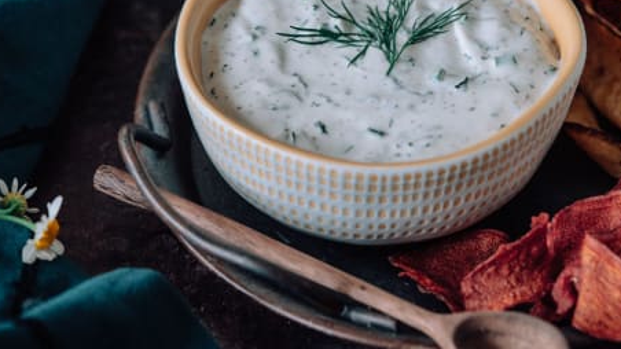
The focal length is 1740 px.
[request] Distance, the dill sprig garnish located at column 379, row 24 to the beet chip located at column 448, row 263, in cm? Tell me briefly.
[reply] 8 centimetres
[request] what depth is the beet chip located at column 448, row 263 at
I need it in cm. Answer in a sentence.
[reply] It's 54 centimetres away.
